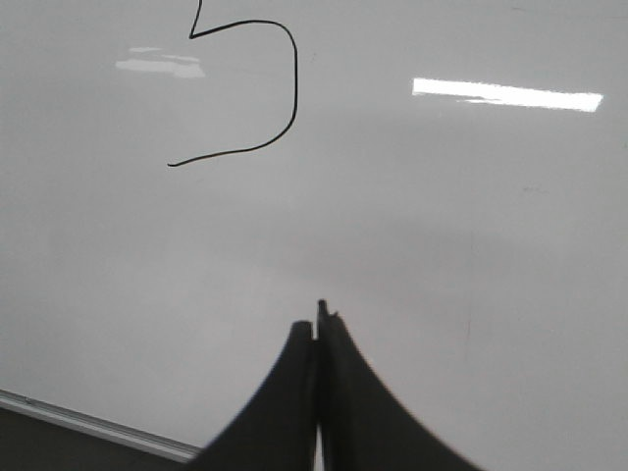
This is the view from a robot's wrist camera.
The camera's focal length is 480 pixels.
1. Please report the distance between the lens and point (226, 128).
~33.5 cm
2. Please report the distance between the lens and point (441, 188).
~30.3 cm
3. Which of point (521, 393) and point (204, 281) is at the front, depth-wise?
Point (521, 393)
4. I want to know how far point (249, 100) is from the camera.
~32.7 cm
